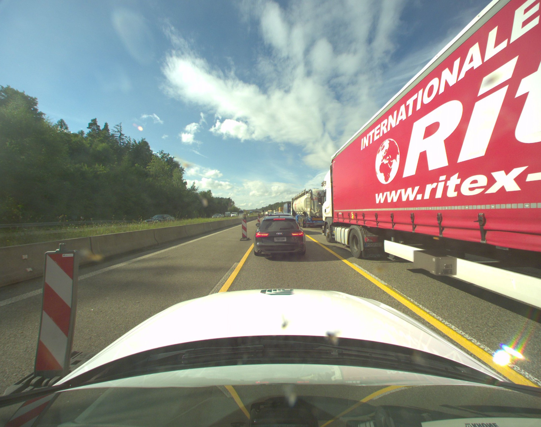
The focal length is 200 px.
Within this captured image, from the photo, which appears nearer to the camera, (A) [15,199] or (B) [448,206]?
(B) [448,206]

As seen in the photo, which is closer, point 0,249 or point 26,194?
point 0,249

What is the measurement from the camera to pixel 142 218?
41971 millimetres

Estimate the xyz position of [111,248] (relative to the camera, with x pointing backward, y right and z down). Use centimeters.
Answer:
(-755, -608, 133)

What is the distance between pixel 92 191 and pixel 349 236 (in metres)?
42.4

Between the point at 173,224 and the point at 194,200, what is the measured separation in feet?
208

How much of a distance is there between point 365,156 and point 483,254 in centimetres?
352

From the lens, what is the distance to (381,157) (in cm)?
494

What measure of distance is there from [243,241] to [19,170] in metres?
26.5

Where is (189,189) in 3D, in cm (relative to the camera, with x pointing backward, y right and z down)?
(-7698, -3215, -850)

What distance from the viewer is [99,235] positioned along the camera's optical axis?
725 cm

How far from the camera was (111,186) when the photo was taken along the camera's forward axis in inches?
1406

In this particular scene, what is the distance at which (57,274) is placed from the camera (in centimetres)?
553

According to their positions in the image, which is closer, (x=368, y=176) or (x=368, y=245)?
(x=368, y=176)

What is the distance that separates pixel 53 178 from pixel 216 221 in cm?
2248

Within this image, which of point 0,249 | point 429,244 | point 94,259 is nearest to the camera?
point 429,244

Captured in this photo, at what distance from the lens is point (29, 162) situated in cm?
2193

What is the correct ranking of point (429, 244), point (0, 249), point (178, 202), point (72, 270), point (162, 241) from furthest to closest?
point (178, 202)
point (162, 241)
point (72, 270)
point (0, 249)
point (429, 244)

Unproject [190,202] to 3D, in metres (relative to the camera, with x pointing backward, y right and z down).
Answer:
(-65.81, -27.13, -3.16)

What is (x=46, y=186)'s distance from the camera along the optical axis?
73.0ft

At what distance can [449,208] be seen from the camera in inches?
119

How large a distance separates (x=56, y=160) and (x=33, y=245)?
96.2 feet

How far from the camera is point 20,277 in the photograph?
4.78 meters
